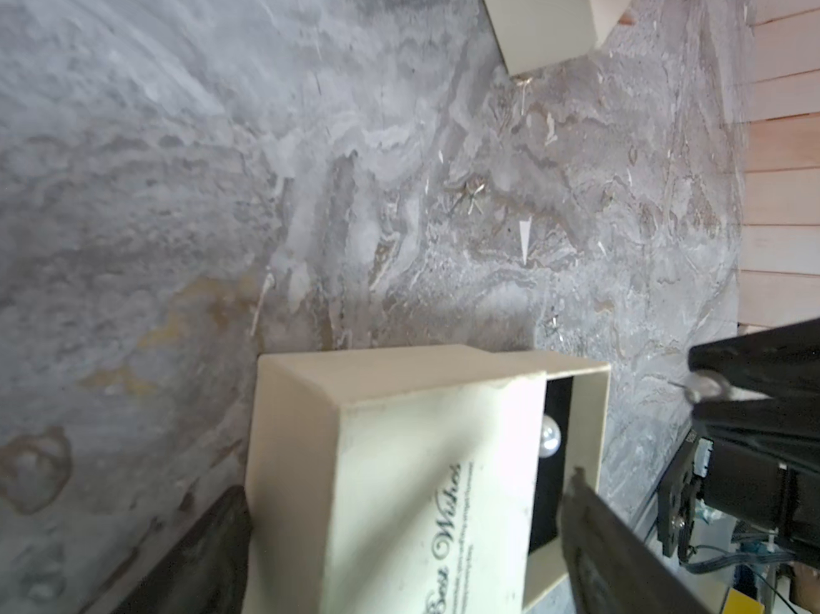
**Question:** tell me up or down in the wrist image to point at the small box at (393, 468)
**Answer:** up

